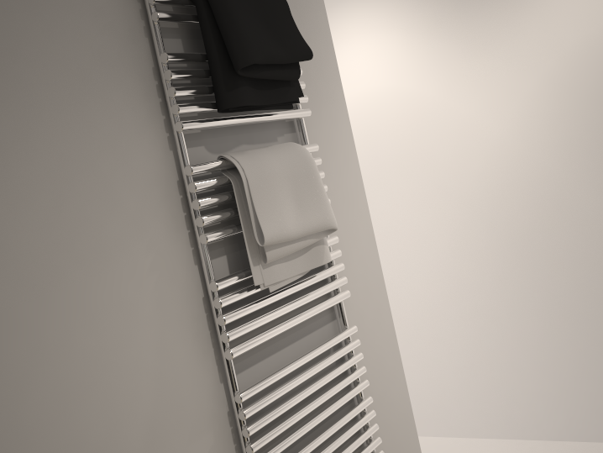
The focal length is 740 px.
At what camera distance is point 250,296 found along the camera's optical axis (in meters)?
1.63

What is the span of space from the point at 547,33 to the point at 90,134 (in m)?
2.24

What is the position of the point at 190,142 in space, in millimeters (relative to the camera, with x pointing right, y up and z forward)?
(-231, 174, 1534)

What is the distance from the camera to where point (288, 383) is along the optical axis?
1634 mm

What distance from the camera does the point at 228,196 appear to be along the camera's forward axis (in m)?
1.54

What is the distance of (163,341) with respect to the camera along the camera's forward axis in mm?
1408

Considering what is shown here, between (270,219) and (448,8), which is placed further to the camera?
(448,8)

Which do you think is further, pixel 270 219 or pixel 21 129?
pixel 270 219

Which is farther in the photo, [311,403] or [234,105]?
[311,403]

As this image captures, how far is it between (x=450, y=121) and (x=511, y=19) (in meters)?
0.50

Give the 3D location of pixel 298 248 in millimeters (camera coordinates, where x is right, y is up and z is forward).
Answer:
(-7, -47, 1643)

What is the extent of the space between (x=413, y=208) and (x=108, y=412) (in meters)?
2.37

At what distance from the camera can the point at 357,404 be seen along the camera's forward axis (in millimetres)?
1855

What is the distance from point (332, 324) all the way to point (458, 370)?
1.79 metres

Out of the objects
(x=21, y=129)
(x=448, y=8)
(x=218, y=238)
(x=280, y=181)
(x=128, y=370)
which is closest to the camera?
(x=21, y=129)

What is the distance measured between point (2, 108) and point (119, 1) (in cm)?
36

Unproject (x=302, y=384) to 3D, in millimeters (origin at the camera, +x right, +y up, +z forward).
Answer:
(3, -361, 1741)

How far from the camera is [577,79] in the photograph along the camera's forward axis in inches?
116

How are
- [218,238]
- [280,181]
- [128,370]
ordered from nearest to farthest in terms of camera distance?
[128,370]
[218,238]
[280,181]

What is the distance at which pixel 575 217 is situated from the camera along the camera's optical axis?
306 centimetres

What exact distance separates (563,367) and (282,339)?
76.1 inches

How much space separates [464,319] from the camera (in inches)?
135

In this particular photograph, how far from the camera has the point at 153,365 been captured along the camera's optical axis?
1381mm
